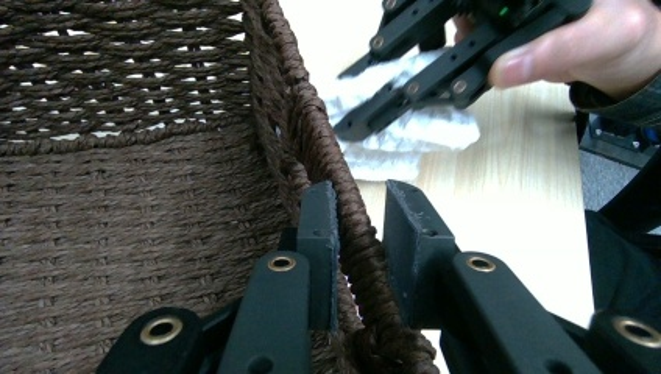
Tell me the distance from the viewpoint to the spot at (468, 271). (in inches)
It's roughly 2.6 inches from the lens.
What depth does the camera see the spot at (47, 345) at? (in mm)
170 millimetres, roughly.
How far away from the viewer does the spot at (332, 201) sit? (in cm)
It's about 9.1 centimetres away.
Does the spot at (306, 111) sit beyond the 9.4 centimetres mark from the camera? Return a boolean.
true
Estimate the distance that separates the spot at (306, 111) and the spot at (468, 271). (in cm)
roughly 7.9 centimetres
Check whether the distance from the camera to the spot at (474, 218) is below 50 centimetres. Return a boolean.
true
